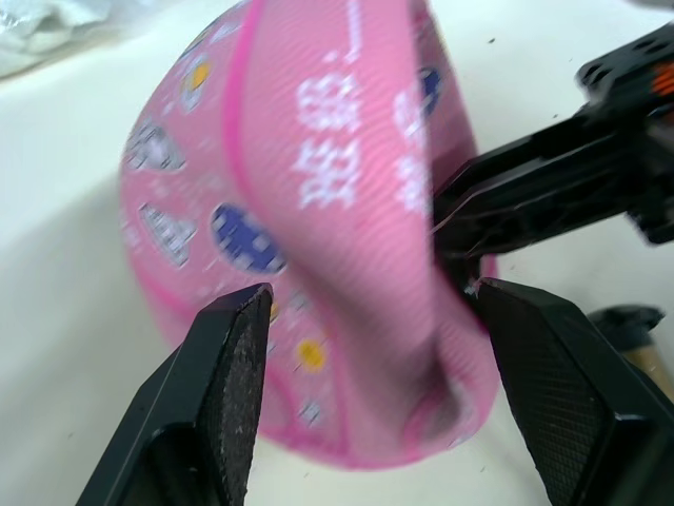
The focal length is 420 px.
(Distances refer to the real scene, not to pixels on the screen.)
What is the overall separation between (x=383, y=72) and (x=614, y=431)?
70mm

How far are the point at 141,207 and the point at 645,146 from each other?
157mm

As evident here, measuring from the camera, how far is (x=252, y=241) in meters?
0.11

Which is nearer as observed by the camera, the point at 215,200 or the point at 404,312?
the point at 404,312

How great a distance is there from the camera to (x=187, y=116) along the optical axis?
110 mm

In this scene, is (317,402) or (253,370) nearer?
(253,370)

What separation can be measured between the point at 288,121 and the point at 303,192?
1.5cm

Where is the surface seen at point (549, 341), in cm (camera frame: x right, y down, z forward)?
(3.6, 1.5, 7.0)

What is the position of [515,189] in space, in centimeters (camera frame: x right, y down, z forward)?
(5.5, -2.0, 12.8)

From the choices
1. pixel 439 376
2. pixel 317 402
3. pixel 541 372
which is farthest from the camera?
pixel 317 402

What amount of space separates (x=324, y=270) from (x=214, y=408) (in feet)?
0.10

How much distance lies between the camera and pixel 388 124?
0.08 meters

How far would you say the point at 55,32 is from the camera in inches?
11.79

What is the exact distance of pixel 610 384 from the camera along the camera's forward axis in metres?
0.06

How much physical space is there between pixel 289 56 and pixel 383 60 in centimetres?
2.0

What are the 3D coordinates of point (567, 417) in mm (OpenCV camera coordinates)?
(36, 26, 64)

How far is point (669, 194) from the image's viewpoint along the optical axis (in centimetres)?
11.8

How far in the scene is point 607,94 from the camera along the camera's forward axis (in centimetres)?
12.1

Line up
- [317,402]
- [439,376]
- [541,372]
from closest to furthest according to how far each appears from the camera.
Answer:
1. [541,372]
2. [439,376]
3. [317,402]

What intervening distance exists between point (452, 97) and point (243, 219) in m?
0.10

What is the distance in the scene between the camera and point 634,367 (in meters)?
0.06

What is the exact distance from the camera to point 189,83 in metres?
0.11
